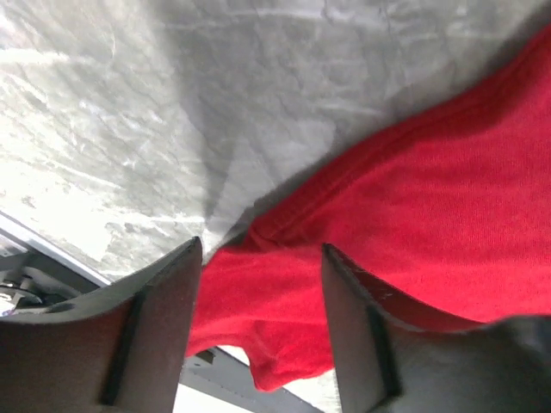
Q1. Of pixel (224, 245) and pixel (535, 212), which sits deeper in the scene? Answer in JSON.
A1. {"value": "pixel (224, 245)"}

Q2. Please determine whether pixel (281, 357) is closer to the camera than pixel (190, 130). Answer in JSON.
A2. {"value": false}

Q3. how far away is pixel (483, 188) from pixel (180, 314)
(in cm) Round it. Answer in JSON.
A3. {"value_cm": 12}

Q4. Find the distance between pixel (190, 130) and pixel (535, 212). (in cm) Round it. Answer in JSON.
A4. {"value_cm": 13}

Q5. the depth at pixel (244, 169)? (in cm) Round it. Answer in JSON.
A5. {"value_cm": 13}

